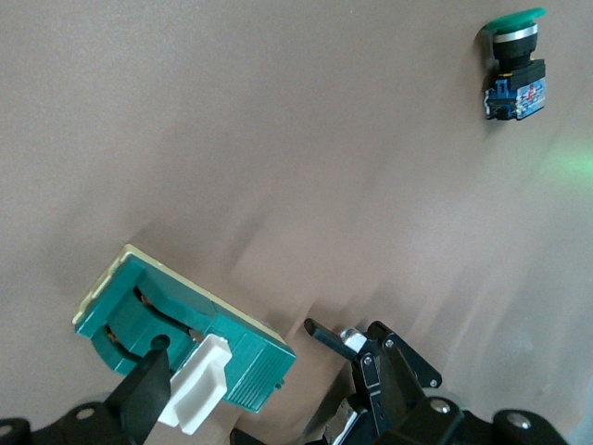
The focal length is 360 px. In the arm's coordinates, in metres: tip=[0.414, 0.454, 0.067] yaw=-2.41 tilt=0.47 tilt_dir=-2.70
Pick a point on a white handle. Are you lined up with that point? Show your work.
White handle: pixel (195, 382)
Spot straight below the gripper: (229, 293)
Gap right in the picture ≈ -0.034 m
Gap up in the picture ≈ -0.007 m
Picture right, in the arm's axes = (cos(yaw), sin(yaw)) = (cos(-2.41), sin(-2.41)) = (-0.744, -0.668)
Picture up, in the arm's axes = (-sin(yaw), cos(yaw)) = (0.668, -0.744)
Move = gap right * picture right + gap up * picture up = -0.034 * (-0.744, -0.668) + (-0.007) * (0.668, -0.744) = (0.021, 0.028) m
New position = tip + move = (0.414, 0.454) + (0.021, 0.028) = (0.435, 0.482) m
Distance to move = sqrt(0.021^2 + 0.028^2) = 0.035 m
Lined up (within 0.02 m)? 0.035 >= 0.02, so no
